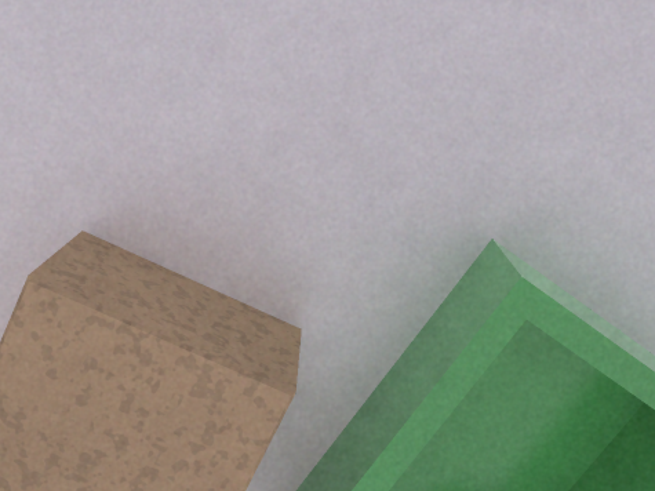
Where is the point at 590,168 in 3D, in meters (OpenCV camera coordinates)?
(0.068, -0.020, 0.217)

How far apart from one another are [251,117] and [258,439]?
0.259 ft

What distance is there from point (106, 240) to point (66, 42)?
0.165 ft

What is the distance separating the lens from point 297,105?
21.3 centimetres

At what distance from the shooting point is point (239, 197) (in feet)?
0.72

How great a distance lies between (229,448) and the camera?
0.19 m

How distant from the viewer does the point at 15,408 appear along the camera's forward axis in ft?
0.62

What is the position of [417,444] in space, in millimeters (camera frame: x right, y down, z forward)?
(21, 46, 198)

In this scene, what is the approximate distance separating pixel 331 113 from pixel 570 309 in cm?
7.6

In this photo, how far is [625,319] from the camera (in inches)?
8.94

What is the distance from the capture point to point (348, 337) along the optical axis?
0.23 m

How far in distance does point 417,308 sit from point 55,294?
0.305 feet

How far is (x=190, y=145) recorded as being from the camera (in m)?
0.22

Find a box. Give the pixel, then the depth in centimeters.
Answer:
[117,429], 18.9 centimeters

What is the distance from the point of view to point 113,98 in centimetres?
21.3

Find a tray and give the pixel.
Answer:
[499, 457]
